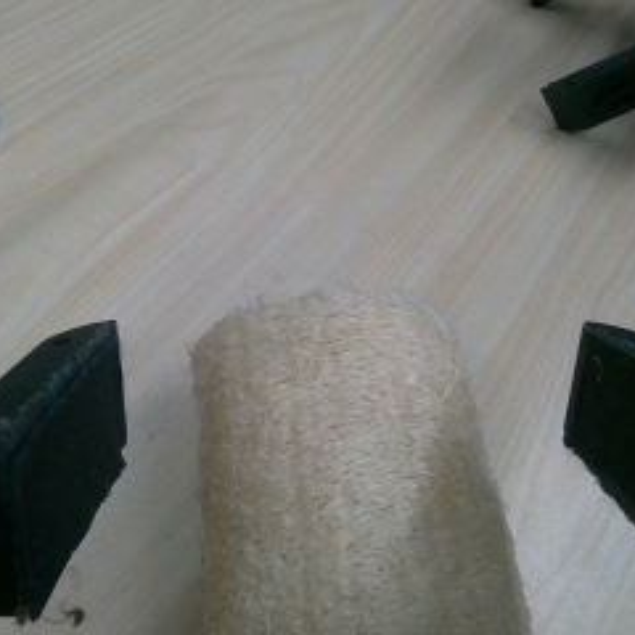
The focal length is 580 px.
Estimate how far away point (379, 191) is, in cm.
21.6
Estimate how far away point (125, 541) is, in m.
0.145
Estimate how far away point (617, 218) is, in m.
0.220
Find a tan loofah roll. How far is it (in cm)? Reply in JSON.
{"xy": [355, 543], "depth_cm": 9.5}
